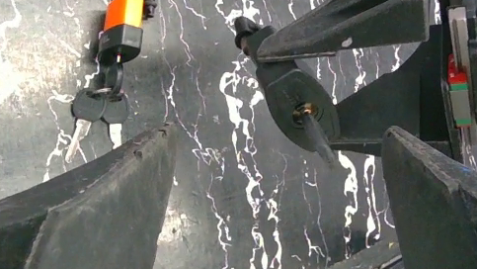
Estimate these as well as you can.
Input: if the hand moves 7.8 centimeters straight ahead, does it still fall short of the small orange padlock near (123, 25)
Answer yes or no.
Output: Yes.
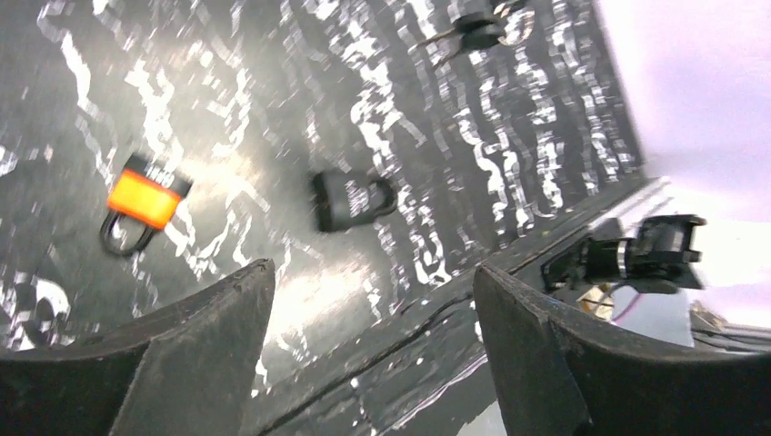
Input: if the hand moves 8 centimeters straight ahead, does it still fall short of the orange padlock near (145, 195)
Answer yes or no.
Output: Yes.
